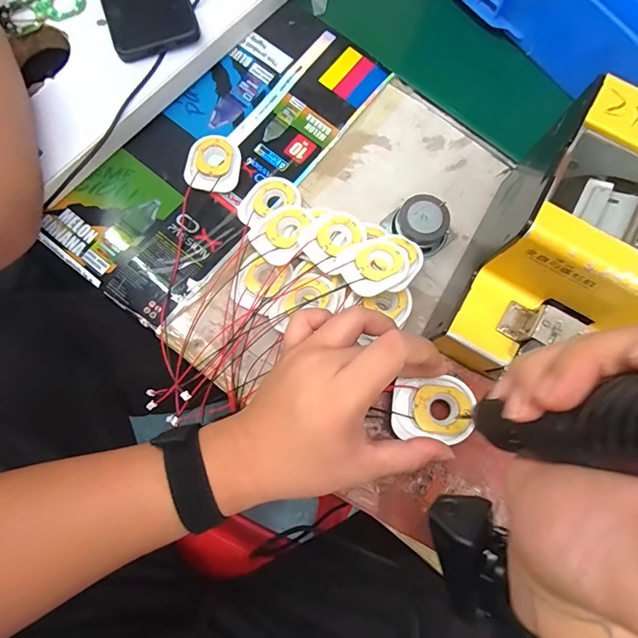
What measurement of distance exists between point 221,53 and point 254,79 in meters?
0.04

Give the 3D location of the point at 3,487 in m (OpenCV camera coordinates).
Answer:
(-0.173, 0.092, 0.225)

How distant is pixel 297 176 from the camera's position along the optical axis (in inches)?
15.70

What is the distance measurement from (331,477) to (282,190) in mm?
256

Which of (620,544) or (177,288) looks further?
(177,288)

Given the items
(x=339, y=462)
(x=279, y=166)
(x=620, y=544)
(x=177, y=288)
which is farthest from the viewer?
(x=279, y=166)

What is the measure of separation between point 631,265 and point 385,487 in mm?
209

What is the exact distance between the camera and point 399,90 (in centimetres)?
41.6

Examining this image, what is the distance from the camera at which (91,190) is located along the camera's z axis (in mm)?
381

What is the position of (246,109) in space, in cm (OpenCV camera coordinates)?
(-7.2, -20.9, 41.0)

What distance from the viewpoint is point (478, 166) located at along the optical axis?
40.0 cm

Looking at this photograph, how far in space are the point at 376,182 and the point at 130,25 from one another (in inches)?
10.68

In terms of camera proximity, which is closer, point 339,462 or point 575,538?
point 575,538

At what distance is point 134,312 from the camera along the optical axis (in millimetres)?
356

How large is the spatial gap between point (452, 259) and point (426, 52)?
336 millimetres

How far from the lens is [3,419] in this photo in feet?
1.29

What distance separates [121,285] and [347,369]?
0.23 metres

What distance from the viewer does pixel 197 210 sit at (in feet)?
1.25

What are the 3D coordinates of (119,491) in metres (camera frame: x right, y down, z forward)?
(-0.116, 0.100, 0.238)

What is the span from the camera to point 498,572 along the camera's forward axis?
8.10 inches

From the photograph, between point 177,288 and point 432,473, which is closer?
point 432,473

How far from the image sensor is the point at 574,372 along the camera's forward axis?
5.98 inches

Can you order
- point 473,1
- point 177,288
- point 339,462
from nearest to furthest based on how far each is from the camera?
point 339,462, point 177,288, point 473,1
